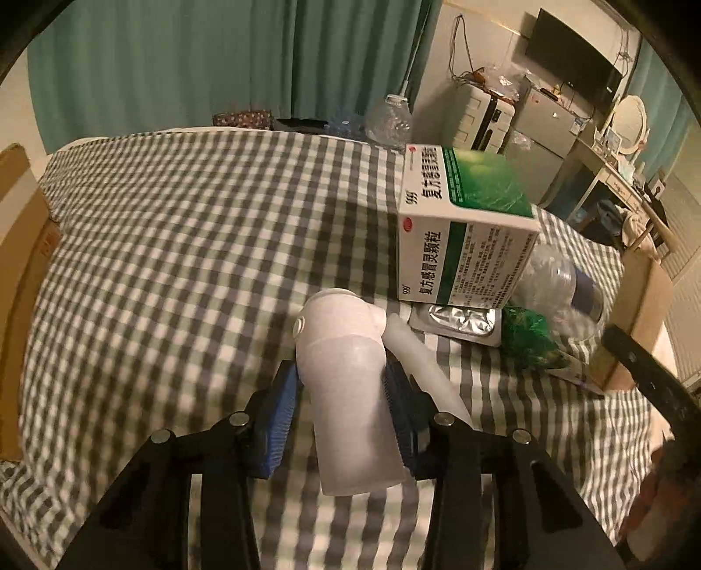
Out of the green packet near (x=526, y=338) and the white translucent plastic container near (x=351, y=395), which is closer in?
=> the white translucent plastic container
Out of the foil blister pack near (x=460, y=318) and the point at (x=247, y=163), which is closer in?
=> the foil blister pack near (x=460, y=318)
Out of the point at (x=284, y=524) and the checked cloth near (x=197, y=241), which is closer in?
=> the point at (x=284, y=524)
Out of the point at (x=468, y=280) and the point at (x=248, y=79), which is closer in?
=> the point at (x=468, y=280)
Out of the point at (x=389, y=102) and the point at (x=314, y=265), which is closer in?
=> the point at (x=314, y=265)
